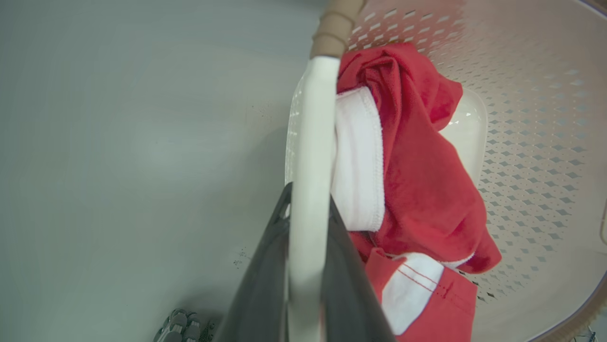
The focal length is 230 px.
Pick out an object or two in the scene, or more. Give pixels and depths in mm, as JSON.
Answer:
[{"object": "red garment", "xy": [422, 180], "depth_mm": 130}, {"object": "laundry basket", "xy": [531, 156], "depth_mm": 230}]

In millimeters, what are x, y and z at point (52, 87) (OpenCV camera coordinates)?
(-330, -125, 283)

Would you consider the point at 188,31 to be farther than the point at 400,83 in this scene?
Yes

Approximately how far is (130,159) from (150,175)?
1.40 inches

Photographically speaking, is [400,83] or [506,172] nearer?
[400,83]

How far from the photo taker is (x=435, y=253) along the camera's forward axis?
5.24 inches

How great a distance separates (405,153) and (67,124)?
411 mm

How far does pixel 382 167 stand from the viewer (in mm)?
129

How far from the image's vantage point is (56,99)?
0.286 metres

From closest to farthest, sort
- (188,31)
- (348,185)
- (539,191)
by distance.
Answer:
(348,185) < (539,191) < (188,31)

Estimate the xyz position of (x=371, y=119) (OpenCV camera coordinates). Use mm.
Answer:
(37, -34, 126)

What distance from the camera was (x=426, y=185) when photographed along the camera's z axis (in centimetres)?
12.9

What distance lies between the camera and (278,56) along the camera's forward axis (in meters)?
0.333

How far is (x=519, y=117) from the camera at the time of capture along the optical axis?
0.757ft

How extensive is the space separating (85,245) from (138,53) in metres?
0.287

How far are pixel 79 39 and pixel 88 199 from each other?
0.716ft

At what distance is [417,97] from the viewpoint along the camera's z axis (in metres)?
0.128

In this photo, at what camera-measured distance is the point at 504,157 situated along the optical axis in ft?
0.826
